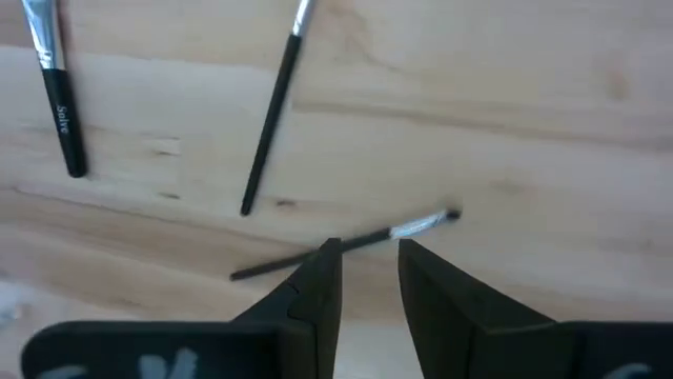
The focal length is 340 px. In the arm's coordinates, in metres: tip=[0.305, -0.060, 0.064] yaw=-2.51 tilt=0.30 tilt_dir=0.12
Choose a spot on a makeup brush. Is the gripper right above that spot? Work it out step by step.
Makeup brush: pixel (414, 226)
Spot straight below the gripper: (394, 196)
Offset right in the picture ≈ 0.011 m
Offset up in the picture ≈ -0.015 m
Picture right, in the arm's axes = (cos(yaw), sin(yaw)) = (cos(-2.51), sin(-2.51)) = (-0.807, -0.590)
Picture up, in the arm's axes = (-sin(yaw), cos(yaw)) = (0.590, -0.807)
Move = offset right × picture right + offset up × picture up = 0.011 × (-0.807, -0.590) + (-0.015) × (0.590, -0.807) = (-0.018, 0.006) m
Goal = tip + move = (0.305, -0.060) + (-0.018, 0.006) = (0.287, -0.054) m
Length of the move = √((-0.018)² + 0.006²) = 0.019 m
Lined up (within 0.02 m)? 0.019 < 0.02, so yes
